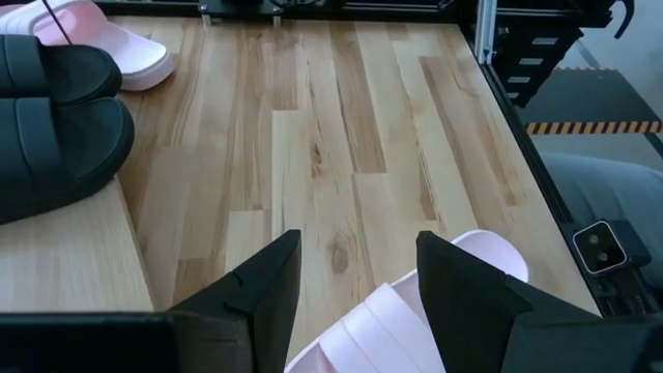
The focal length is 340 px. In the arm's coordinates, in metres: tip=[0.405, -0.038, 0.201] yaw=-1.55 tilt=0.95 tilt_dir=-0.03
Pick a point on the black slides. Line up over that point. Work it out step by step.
Black slides: at (57, 123)
Where the gripper would land: (331, 344)
Error right in the picture ≈ -0.238 m
Error up in the picture ≈ 0.159 m
Picture right, in the arm's axes = (cos(yaw), sin(yaw)) = (cos(-1.55), sin(-1.55)) = (0.021, -1.000)
Picture up, in the arm's axes = (-sin(yaw), cos(yaw)) = (1.000, 0.021)
Move = error right * picture right + error up * picture up = -0.238 * (0.021, -1.000) + 0.159 * (1.000, 0.021) = (0.154, 0.241) m
New position = tip + move = (0.405, -0.038) + (0.154, 0.241) = (0.559, 0.203) m
Distance to move = sqrt(0.154^2 + 0.241^2) = 0.286 m
Already lined up (within 0.02 m)? 0.286 >= 0.02, so no
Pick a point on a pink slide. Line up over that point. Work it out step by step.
Pink slide: at (415, 321)
Where the gripper would land: (331, 344)
Error right in the picture ≈ 0.060 m
Error up in the picture ≈ 0.013 m
Picture right, in the arm's axes = (cos(yaw), sin(yaw)) = (cos(-1.55), sin(-1.55)) = (0.021, -1.000)
Picture up, in the arm's axes = (-sin(yaw), cos(yaw)) = (1.000, 0.021)
Move = error right * picture right + error up * picture up = 0.060 * (0.021, -1.000) + 0.013 * (1.000, 0.021) = (0.014, -0.060) m
New position = tip + move = (0.405, -0.038) + (0.014, -0.060) = (0.419, -0.098) m
Distance to move = sqrt(0.014^2 + (-0.060)^2) = 0.062 m
Already lined up (within 0.02 m)? 0.062 >= 0.02, so no
